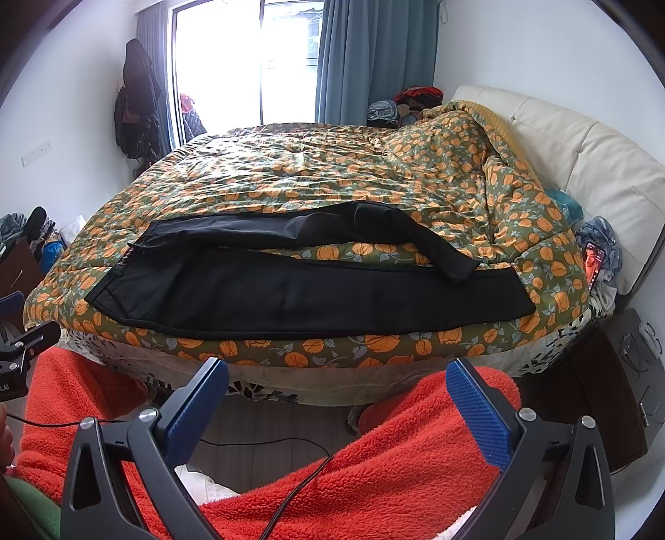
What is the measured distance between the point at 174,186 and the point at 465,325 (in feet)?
3.583

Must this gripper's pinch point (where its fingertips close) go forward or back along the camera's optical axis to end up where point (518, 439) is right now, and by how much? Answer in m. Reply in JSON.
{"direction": "back", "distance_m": 0.075}

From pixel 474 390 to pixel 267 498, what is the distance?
213 mm

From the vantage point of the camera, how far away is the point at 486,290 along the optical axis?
45.2 centimetres

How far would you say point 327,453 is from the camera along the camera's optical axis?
0.647 metres

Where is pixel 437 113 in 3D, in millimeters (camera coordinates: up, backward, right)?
(1121, -1296, 650)

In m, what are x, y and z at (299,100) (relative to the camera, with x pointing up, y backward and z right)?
(2.003, -2.228, -0.407)

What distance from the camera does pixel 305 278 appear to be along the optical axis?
467mm

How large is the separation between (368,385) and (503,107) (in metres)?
1.445

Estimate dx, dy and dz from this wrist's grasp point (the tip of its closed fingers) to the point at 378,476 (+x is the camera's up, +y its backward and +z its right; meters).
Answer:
(-0.129, -0.045, 0.034)

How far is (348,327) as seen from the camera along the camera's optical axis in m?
0.395

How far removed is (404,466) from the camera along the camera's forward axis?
0.180 meters

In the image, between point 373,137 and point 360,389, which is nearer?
point 360,389

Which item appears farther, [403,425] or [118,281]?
[118,281]

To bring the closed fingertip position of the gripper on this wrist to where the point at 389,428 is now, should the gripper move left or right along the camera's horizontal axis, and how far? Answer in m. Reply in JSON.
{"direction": "right", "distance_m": 0.056}

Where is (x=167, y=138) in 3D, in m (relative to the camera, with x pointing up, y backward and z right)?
(1.701, -2.099, -1.963)

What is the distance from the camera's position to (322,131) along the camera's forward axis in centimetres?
154.6

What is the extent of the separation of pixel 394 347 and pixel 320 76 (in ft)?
8.474

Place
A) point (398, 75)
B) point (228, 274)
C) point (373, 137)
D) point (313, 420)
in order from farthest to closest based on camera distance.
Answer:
point (398, 75), point (373, 137), point (313, 420), point (228, 274)

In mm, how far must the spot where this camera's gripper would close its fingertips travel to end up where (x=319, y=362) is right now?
284

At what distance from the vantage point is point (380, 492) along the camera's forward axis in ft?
0.537

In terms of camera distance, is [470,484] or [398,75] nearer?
[470,484]

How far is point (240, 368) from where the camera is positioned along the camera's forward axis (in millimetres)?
440

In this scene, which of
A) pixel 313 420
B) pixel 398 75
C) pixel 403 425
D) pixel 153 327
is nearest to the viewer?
pixel 403 425

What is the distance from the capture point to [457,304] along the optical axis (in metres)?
0.435

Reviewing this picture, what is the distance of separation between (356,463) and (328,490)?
59mm

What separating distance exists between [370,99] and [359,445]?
2811 mm
